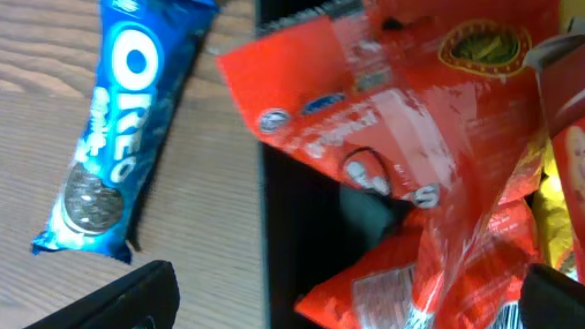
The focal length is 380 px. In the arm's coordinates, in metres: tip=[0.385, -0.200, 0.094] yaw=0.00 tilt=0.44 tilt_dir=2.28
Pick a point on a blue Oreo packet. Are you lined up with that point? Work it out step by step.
Blue Oreo packet: at (119, 104)
Going straight down, the gripper lands at: (402, 193)
Offset right in the image ≈ -0.141 m
Offset up in the image ≈ 0.043 m
Image right, in the arm's axes = (cos(yaw), sin(yaw)) = (cos(0.00), sin(0.00)) = (1.000, 0.000)
Image up, in the arm's axes = (-sin(yaw), cos(yaw)) = (0.000, 1.000)
Move = offset right × image right + offset up × image up = -0.141 × (1.000, 0.000) + 0.043 × (0.000, 1.000) = (-0.141, 0.043) m
New position = tip + move = (0.385, -0.200) + (-0.141, 0.043) = (0.244, -0.157) m
Length of the move = √((-0.141)² + 0.043²) = 0.147 m
Lined up (within 0.02 m)? 0.147 ≥ 0.02, so no
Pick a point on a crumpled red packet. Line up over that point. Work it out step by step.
Crumpled red packet: at (422, 140)
Going straight down, the gripper lands at: (402, 193)
Offset right in the image ≈ 0.017 m
Offset up in the image ≈ 0.036 m
Image right, in the arm's axes = (cos(yaw), sin(yaw)) = (cos(0.00), sin(0.00)) = (1.000, 0.000)
Image up, in the arm's axes = (-sin(yaw), cos(yaw)) = (0.000, 1.000)
Move = offset right × image right + offset up × image up = 0.017 × (1.000, 0.000) + 0.036 × (0.000, 1.000) = (0.017, 0.036) m
New position = tip + move = (0.385, -0.200) + (0.017, 0.036) = (0.402, -0.164) m
Length of the move = √(0.017² + 0.036²) = 0.040 m
Lined up to begin with (within 0.02 m)? 0.040 ≥ 0.02, so no
